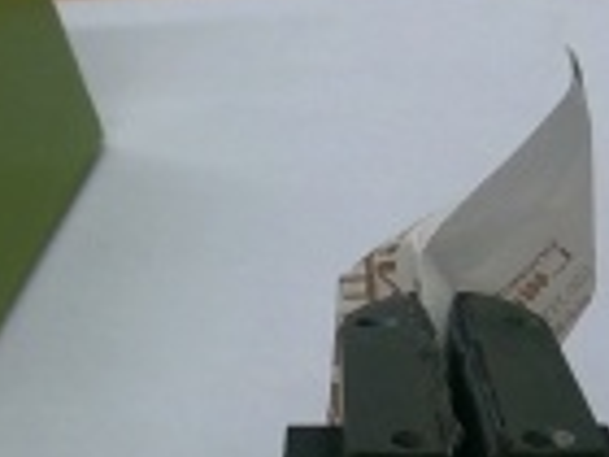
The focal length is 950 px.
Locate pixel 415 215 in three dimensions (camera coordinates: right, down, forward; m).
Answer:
(0.033, -0.003, 0.279)

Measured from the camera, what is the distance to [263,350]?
0.247m

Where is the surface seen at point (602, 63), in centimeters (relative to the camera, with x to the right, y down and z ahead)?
(10.2, -5.6, 32.4)

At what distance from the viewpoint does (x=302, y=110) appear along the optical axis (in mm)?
335

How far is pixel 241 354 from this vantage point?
24.7 cm

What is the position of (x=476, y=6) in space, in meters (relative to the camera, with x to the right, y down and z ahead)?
(0.067, -0.085, 0.371)

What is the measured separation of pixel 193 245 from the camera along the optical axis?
0.941ft

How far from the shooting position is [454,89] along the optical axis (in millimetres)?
328

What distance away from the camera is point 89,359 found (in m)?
0.257

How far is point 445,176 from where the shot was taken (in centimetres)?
29.1

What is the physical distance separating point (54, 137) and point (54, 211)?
2.3 cm

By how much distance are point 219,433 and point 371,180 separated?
0.338ft

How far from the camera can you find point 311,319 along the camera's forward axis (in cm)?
25.3

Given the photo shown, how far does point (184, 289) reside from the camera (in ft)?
0.893
